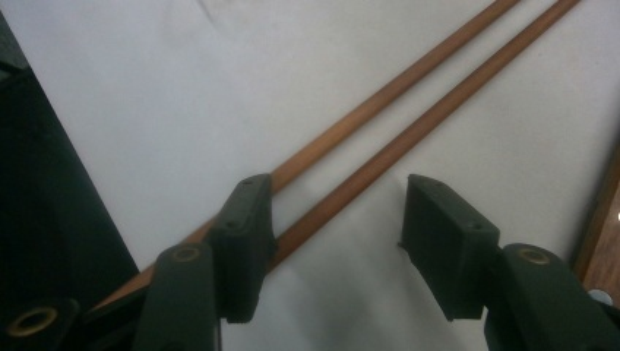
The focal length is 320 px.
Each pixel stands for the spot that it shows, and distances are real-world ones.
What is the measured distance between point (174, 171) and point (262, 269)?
57mm

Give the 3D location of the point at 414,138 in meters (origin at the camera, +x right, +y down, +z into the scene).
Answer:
(0.038, -0.013, 0.114)

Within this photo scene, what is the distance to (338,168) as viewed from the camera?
11.3cm

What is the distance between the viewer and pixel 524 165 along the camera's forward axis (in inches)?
4.39

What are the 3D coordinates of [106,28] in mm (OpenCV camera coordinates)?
(-80, -58, 124)

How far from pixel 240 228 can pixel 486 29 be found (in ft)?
0.381

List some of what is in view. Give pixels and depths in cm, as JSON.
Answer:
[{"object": "chopsticks", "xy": [395, 151], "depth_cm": 11.3}]

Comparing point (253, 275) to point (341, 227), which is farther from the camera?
point (341, 227)

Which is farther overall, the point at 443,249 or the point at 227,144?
the point at 227,144

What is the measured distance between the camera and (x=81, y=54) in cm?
12.3

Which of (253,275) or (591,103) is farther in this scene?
(591,103)

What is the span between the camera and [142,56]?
122 millimetres

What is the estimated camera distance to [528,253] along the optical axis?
0.063 m

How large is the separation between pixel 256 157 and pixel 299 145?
0.63 inches

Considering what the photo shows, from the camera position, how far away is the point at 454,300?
0.067 metres

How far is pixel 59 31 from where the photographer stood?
124mm

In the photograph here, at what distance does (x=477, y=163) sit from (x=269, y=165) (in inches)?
2.91

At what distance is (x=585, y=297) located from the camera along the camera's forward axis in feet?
0.172
